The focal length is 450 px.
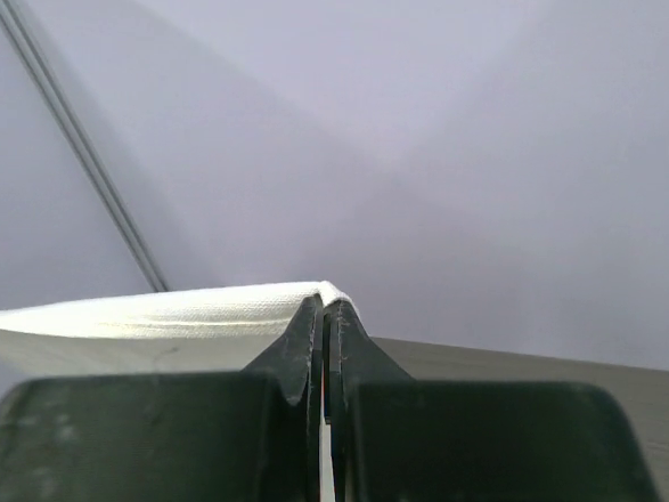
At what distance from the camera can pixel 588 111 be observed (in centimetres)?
55.1

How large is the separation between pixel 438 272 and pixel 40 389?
0.78 m

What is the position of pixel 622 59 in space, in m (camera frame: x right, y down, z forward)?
(0.331, -0.219, 0.506)

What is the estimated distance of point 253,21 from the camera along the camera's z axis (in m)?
0.64

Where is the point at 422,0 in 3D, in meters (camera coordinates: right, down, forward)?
(0.108, -0.309, 0.549)

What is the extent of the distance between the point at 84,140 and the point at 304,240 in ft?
1.65

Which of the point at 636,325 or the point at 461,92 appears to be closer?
the point at 461,92

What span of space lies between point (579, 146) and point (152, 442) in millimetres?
658

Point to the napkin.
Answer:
(143, 318)

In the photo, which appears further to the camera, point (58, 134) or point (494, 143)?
point (58, 134)

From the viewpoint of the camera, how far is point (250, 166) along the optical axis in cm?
80.2

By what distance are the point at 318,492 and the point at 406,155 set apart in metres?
0.64

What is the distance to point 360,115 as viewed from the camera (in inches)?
26.27

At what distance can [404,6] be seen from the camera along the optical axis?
1.836ft

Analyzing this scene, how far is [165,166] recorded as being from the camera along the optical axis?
882mm

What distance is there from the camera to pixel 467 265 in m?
0.75

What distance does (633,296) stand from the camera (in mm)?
676

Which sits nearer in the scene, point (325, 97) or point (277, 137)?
point (325, 97)
